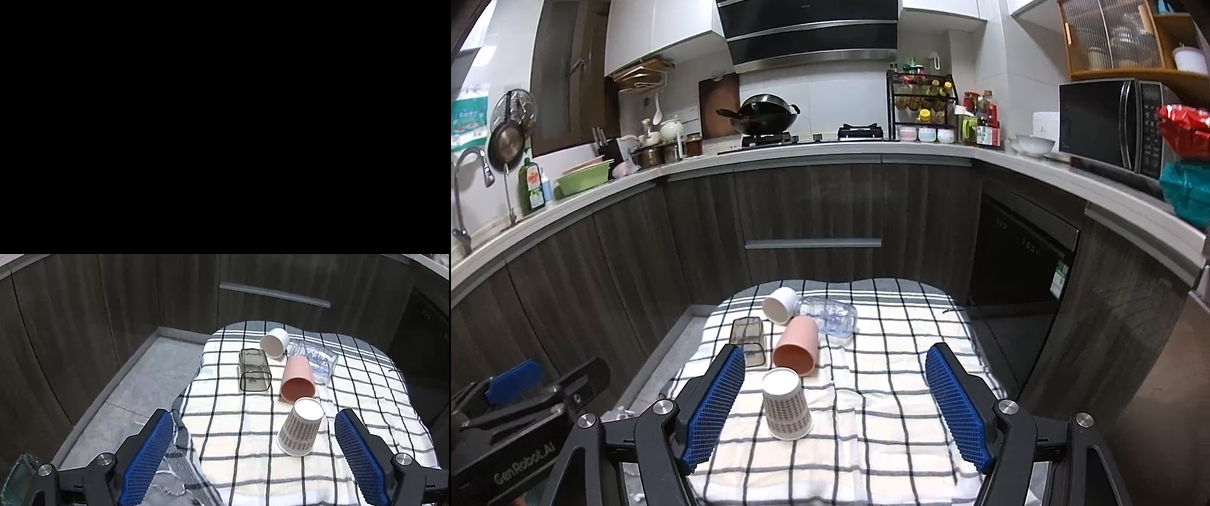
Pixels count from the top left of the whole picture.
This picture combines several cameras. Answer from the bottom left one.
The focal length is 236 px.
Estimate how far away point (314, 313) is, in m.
1.216
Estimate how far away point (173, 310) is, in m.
1.353
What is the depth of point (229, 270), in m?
1.164
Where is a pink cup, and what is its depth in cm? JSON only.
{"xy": [298, 377], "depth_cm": 46.9}
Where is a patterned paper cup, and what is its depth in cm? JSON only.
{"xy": [301, 428], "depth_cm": 36.3}
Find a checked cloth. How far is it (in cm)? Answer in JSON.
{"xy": [257, 456], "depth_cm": 38.4}
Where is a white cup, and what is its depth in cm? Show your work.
Pixel: (274, 342)
Edges: (267, 332), (285, 353)
Apparent size = √((285 - 267)² + (353 - 332)²) = 28 px
Actual size ≈ 7.0 cm
Distance from the camera = focal length · actual size / apparent size = 236 · 7.0 / 28 = 59.0 cm
